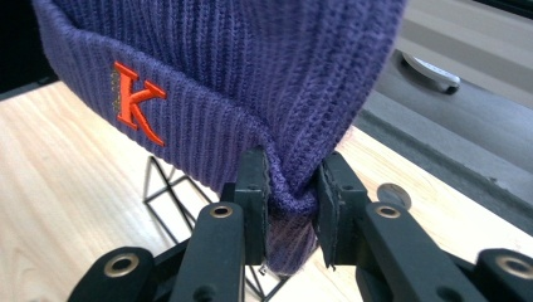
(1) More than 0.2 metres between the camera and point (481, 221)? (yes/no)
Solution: yes
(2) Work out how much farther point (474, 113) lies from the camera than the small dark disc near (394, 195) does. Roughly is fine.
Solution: 1.07 metres
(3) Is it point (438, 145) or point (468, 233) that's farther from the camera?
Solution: point (438, 145)
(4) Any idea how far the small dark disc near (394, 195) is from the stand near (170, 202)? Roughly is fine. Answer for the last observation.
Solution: 0.31 metres
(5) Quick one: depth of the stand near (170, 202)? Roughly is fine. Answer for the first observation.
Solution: 0.35 metres
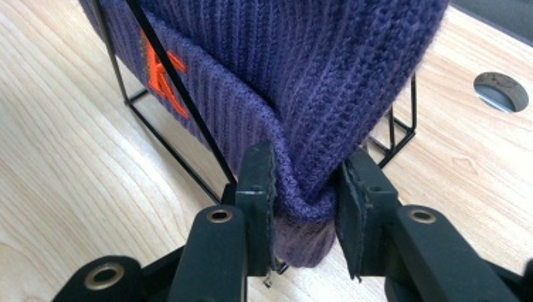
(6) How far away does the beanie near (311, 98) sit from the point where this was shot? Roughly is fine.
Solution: 0.07 metres
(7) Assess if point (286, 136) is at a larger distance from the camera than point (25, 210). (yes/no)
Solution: no
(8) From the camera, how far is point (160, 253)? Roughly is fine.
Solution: 0.21 metres
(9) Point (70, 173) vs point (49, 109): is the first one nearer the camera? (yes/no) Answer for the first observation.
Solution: yes
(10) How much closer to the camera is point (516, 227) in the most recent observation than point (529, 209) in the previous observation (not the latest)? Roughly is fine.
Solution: 0.87 metres
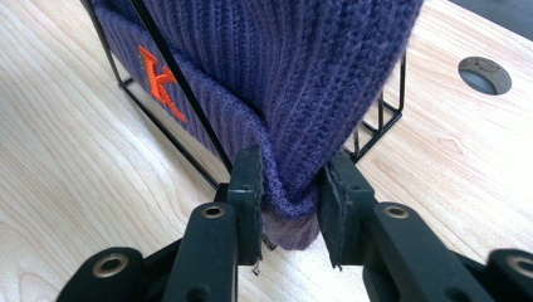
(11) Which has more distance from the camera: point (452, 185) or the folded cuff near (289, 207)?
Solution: point (452, 185)
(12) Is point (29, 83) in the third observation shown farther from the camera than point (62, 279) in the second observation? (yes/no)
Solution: yes
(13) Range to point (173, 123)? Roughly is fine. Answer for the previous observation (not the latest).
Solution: 0.26 metres
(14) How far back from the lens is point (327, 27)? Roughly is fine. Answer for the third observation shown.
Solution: 0.06 metres
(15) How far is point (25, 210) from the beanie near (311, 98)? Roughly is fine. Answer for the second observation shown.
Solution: 0.24 metres
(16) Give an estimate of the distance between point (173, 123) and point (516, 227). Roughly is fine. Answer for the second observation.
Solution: 0.27 metres
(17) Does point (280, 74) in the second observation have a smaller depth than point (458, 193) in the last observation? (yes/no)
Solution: yes
